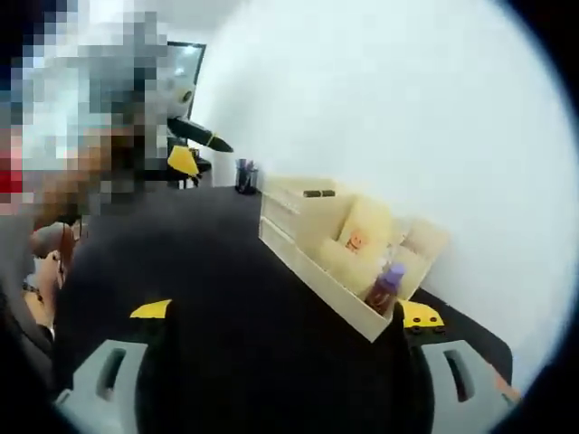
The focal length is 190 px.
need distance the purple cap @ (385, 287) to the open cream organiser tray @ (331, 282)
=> About 8.6 centimetres.
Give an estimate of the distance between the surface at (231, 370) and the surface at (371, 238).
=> About 31.5 centimetres.
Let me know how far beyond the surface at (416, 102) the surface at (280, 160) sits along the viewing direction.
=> About 40.2 centimetres.
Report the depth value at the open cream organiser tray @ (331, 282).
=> About 28.1 centimetres.
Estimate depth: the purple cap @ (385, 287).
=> About 22.8 centimetres.
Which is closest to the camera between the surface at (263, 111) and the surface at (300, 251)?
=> The surface at (300, 251).
